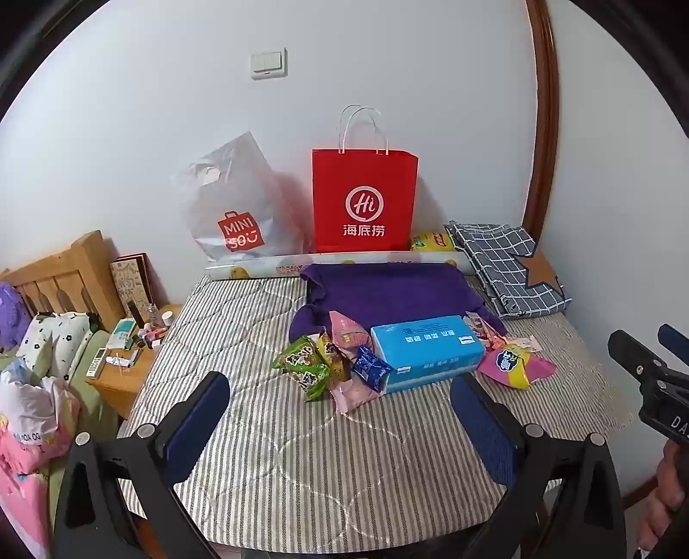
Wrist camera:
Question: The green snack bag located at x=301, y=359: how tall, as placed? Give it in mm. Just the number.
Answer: 67

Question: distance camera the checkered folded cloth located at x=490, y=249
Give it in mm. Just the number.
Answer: 607

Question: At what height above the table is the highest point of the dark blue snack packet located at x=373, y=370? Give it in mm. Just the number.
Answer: 64

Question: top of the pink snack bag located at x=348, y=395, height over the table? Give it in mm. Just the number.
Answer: 34

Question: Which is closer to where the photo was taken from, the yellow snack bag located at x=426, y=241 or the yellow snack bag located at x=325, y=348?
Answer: yellow snack bag located at x=325, y=348

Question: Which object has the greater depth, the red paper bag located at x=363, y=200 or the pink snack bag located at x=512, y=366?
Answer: red paper bag

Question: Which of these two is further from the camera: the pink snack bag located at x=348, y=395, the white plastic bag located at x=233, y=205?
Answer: white plastic bag

